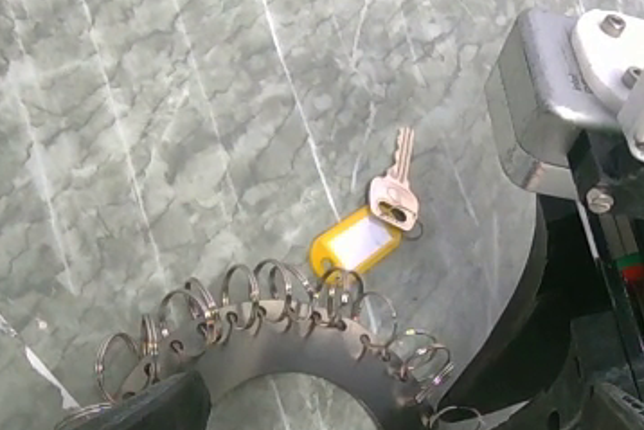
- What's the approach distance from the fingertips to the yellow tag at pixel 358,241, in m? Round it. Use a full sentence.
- Along the tool axis, the yellow tag at pixel 358,241 sits beyond the tool tip by 0.12 m.
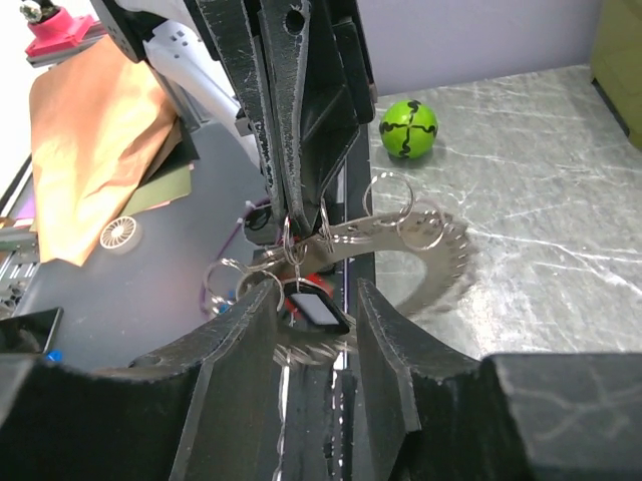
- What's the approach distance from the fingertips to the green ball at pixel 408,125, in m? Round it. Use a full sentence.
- Along the tool axis, the green ball at pixel 408,125 sits beyond the tool tip by 0.38 m.
